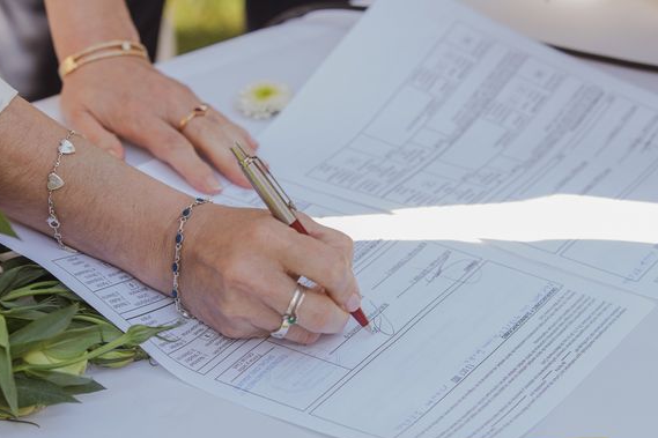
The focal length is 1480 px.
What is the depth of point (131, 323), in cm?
76.8
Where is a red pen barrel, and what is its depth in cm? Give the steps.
Position in the image: (355, 313)
Endpoints: (294, 220), (367, 326)
Apparent span = √((367 - 294)² + (326 - 220)²) = 129 px
True span ≈ 6.7 cm
Depth = focal length × true span / apparent span = 1480 × 6.7 / 129 = 76.9 cm
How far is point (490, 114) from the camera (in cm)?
97.4
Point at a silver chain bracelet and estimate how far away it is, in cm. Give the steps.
Position in the image: (58, 185)
Endpoints: (59, 246), (71, 130)
Apparent span = √((71 - 59)² + (246 - 130)²) = 117 px
True span ≈ 6.4 cm
Depth = focal length × true span / apparent span = 1480 × 6.4 / 117 = 81.0 cm
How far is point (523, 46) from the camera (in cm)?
101.8
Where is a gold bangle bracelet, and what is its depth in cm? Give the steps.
Position in the image: (101, 54)
Endpoints: (59, 65), (142, 45)
Apparent span = √((142 - 59)² + (65 - 45)²) = 85 px
True span ≈ 5.8 cm
Depth = focal length × true span / apparent span = 1480 × 5.8 / 85 = 101.0 cm
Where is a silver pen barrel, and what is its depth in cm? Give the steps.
Position in the image: (265, 186)
Endpoints: (235, 145), (293, 222)
Apparent span = √((293 - 235)² + (222 - 145)²) = 96 px
True span ≈ 5.0 cm
Depth = focal length × true span / apparent span = 1480 × 5.0 / 96 = 77.1 cm
